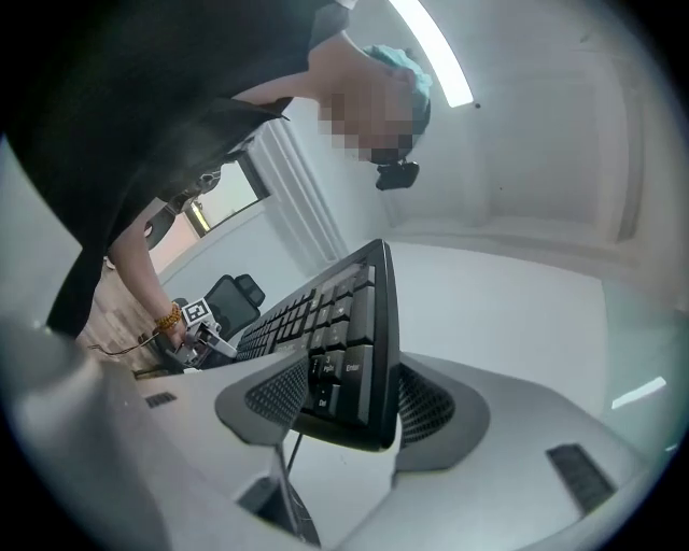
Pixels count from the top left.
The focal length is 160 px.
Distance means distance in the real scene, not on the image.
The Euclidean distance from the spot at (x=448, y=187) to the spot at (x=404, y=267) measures 1.3 m.
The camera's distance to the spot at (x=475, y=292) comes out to 0.8 m.
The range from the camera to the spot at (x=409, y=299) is 1.0 m.
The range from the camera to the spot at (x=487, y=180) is 1.3 m.
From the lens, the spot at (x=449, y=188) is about 1.7 m away.
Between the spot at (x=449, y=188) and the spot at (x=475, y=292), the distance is 1.6 m.
